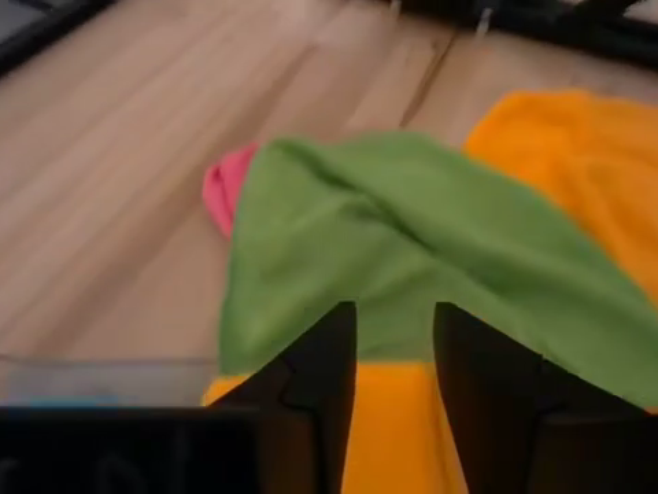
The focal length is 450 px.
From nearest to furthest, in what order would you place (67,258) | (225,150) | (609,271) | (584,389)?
(584,389)
(609,271)
(67,258)
(225,150)

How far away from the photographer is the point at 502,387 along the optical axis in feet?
0.226

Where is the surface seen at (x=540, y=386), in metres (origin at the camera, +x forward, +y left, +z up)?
(0.063, -0.031, -0.020)

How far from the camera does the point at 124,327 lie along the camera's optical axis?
30.8 cm

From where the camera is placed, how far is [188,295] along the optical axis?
321 mm

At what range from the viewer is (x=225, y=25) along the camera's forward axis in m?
0.517

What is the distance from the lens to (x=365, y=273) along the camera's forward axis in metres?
0.290

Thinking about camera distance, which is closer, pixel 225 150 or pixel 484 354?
pixel 484 354

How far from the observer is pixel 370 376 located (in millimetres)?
164

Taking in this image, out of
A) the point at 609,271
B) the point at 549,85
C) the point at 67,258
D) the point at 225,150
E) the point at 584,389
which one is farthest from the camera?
the point at 549,85

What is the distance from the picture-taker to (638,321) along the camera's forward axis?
10.52 inches

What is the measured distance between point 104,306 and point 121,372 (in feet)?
0.171

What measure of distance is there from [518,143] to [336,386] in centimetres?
37.2

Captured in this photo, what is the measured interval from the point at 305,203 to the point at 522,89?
0.286m

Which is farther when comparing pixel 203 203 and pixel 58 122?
pixel 58 122

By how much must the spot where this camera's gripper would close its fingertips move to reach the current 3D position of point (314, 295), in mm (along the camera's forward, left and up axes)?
(180, 27, -11)

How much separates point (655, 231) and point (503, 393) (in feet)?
1.146

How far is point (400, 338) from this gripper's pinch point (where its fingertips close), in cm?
19.0

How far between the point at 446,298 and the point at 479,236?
0.047 metres

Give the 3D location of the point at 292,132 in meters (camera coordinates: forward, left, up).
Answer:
(0.414, 0.033, 0.106)

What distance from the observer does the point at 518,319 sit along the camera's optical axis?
0.278 meters

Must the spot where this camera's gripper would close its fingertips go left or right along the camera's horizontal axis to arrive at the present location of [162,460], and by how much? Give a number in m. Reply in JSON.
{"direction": "left", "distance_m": 0.031}

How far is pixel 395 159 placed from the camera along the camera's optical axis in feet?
1.215

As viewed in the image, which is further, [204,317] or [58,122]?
[58,122]

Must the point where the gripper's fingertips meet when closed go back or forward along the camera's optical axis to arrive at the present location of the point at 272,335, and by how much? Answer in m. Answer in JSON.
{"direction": "forward", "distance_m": 0.179}

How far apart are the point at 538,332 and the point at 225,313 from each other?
20.4 cm

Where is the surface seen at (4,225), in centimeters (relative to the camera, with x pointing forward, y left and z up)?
(36.0, 25.0, 1.6)
